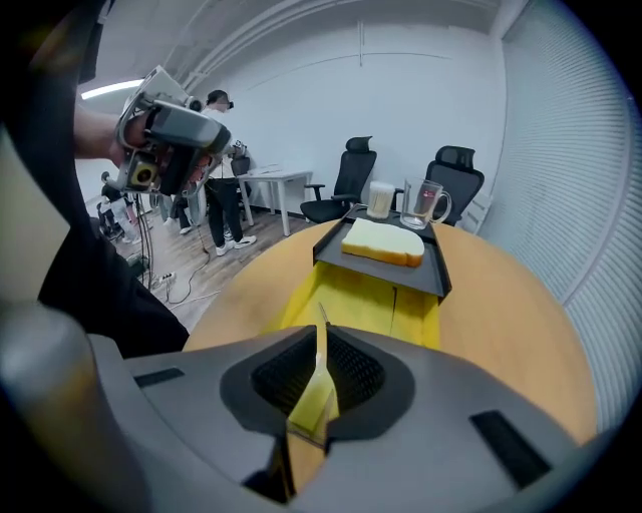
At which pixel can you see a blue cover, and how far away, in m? Not in this picture.
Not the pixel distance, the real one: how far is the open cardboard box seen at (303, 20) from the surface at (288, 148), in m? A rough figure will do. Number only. No open cardboard box in view.
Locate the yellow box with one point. (366, 300)
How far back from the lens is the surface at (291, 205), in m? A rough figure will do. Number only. 2.29
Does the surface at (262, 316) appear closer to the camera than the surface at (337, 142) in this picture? Yes.
